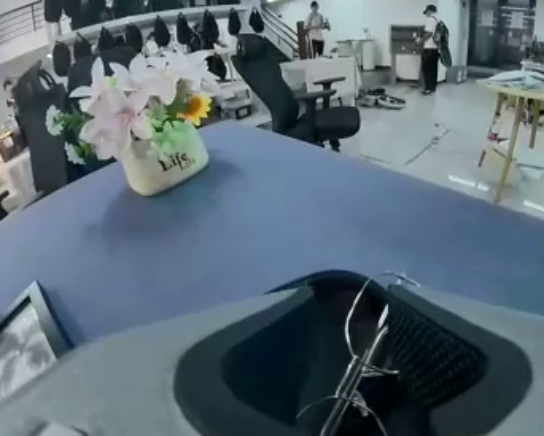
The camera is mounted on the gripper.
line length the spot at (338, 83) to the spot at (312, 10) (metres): 2.524
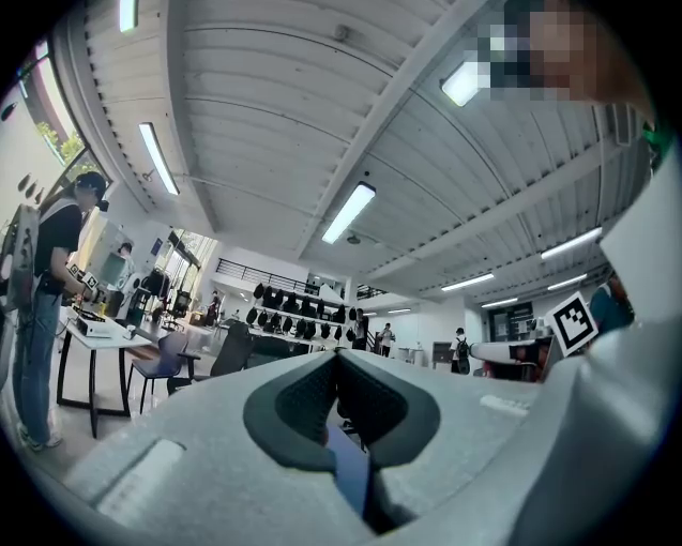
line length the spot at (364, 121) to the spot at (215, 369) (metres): 2.716
